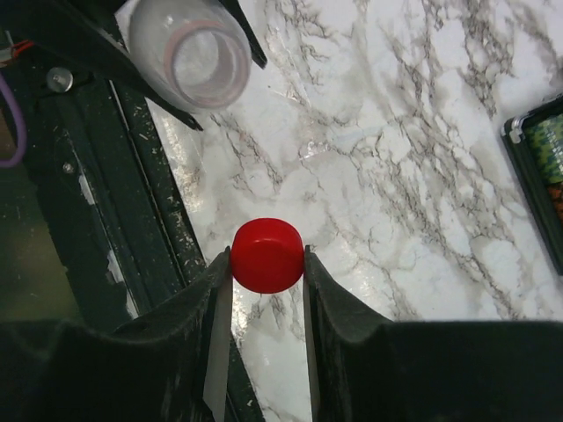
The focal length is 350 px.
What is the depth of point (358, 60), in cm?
40.2
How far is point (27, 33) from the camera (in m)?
0.132
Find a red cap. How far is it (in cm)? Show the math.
Location: (267, 255)
Edge pixels: (267, 218), (267, 294)
Size in the image = 294 - 218 = 76 px
Real size ≈ 3.1 cm
Depth = focal length × real size / size in the image = 350 × 3.1 / 76 = 14.3 cm
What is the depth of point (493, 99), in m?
0.405
